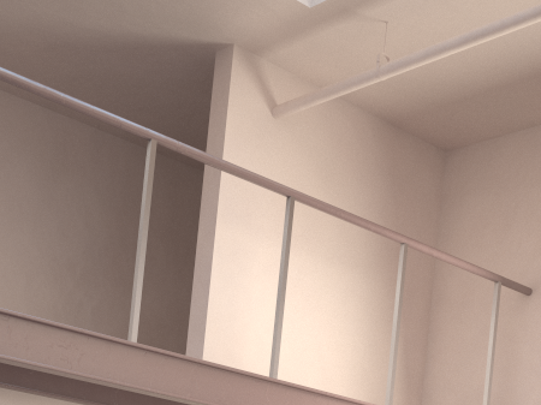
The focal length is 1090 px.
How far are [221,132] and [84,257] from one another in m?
1.75

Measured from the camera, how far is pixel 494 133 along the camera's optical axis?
25.1 feet

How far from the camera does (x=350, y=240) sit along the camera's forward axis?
7.23 metres

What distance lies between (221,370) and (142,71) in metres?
2.58

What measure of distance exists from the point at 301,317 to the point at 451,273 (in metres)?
1.32

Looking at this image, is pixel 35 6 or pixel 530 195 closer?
pixel 35 6

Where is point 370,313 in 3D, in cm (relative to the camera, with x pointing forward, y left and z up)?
(725, -66, -69)

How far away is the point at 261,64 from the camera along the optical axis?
22.8ft

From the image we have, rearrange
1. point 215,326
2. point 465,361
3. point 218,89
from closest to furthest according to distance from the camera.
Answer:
point 215,326 < point 218,89 < point 465,361

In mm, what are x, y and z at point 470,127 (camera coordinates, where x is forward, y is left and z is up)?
(7605, -1292, 445)

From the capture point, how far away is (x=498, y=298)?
269 inches

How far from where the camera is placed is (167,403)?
232 inches

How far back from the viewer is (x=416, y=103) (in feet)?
24.1

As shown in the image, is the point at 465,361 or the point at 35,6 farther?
the point at 465,361

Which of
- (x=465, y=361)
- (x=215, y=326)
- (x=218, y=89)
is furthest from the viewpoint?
(x=465, y=361)

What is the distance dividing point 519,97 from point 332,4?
4.87 feet

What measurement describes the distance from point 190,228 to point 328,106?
179 centimetres

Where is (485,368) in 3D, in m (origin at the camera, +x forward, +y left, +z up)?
(7.15, -1.40, -1.04)

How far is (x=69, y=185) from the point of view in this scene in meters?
7.94

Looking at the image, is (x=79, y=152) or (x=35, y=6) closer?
(x=35, y=6)

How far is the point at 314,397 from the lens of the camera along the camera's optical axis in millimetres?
5674

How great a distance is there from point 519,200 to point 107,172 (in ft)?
9.43

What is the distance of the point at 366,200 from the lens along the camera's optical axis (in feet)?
24.2
